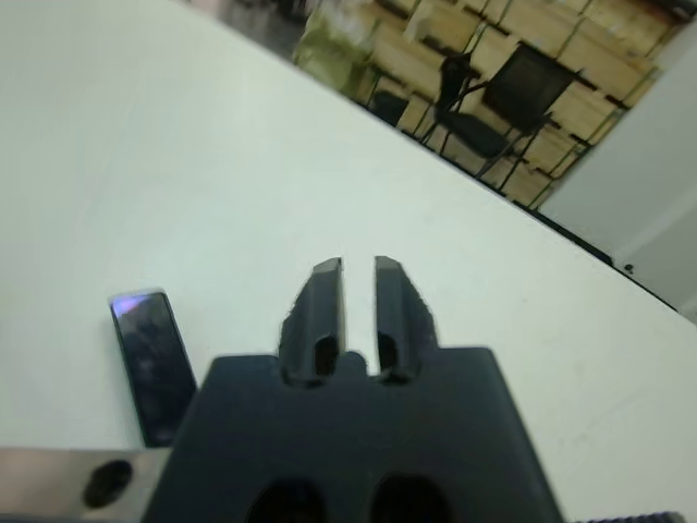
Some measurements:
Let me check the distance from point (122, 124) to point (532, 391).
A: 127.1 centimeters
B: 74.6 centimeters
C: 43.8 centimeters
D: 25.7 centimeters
C

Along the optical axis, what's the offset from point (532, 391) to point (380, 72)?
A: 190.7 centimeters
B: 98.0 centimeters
A

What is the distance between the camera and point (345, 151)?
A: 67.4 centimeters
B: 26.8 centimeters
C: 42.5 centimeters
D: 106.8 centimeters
C

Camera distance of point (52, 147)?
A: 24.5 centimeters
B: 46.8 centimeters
A

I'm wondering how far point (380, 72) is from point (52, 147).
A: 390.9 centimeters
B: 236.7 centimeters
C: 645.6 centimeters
B

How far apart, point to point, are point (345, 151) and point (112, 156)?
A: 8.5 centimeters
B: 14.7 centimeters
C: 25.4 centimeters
C

